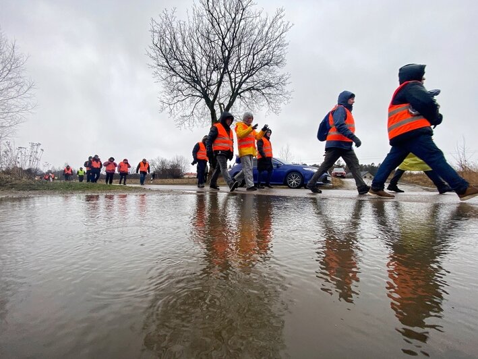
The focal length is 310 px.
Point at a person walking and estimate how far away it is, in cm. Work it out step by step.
Position in the image: (416, 133)
Edges: (402, 66), (460, 200)
Span in pixels = sqrt((460 - 402)^2 + (200 - 66)^2) = 146 px
Physical span: about 176.7 cm
Distance from the camera = focal length * physical span / span in pixels = 310 * 176.7 / 146 = 375.2 cm
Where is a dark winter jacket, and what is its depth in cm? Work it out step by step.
Position in the image: (416, 101)
Edges: (412, 63), (419, 135)
Span in pixels = sqrt((419 - 412)^2 + (135 - 63)^2) = 72 px
Physical span: about 85.9 cm
Distance from the camera = focal length * physical span / span in pixels = 310 * 85.9 / 72 = 369.8 cm
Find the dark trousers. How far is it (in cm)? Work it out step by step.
Position in the image: (424, 154)
Edges: (385, 158), (467, 182)
Span in pixels = sqrt((467 - 385)^2 + (182 - 158)^2) = 85 px
Physical span: about 101.6 cm
Distance from the camera = focal length * physical span / span in pixels = 310 * 101.6 / 85 = 370.5 cm
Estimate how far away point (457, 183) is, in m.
3.532
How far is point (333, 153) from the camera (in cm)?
512.8
